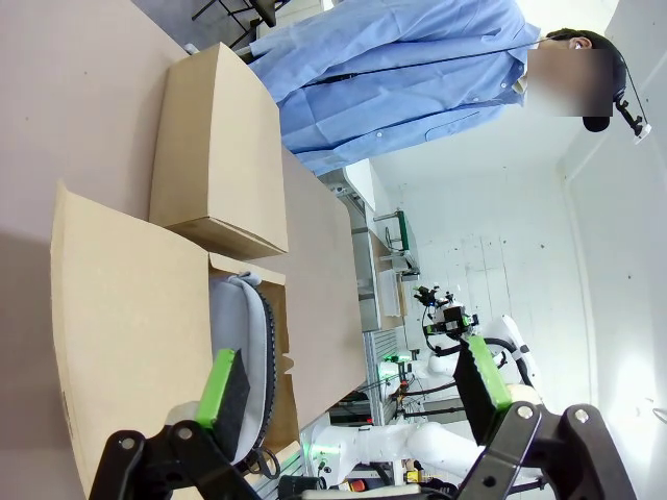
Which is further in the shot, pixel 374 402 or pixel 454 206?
pixel 454 206

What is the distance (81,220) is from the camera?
18.4 centimetres

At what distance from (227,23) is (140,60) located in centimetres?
202.7

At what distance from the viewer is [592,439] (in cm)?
7.2

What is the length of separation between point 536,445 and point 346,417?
7.148 feet

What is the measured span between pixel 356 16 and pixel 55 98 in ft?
1.812

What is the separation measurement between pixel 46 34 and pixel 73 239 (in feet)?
0.839

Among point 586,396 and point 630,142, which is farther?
point 586,396

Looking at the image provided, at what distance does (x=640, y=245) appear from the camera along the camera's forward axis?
2247 mm

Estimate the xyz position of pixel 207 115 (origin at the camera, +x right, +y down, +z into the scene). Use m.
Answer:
(-0.138, -0.155, 0.381)

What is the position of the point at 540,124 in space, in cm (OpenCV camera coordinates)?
(179.5, -113.7, 280.3)

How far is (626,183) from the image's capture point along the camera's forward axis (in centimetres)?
234.1

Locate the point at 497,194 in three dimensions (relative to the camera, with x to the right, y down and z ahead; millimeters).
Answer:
(1617, -604, 3454)

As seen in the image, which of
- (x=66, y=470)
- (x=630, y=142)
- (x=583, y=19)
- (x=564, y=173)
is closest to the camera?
(x=66, y=470)

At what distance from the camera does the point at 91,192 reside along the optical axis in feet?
1.018

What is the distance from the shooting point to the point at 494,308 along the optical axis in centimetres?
324.3

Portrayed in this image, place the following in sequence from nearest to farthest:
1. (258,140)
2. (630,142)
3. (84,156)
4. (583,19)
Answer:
(84,156) < (258,140) < (583,19) < (630,142)

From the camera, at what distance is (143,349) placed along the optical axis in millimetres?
225

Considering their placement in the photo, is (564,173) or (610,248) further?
(564,173)

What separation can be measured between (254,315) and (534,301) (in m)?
3.411

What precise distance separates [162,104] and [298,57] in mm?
338

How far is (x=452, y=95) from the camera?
2.374 ft

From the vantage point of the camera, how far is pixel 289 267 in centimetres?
75.2
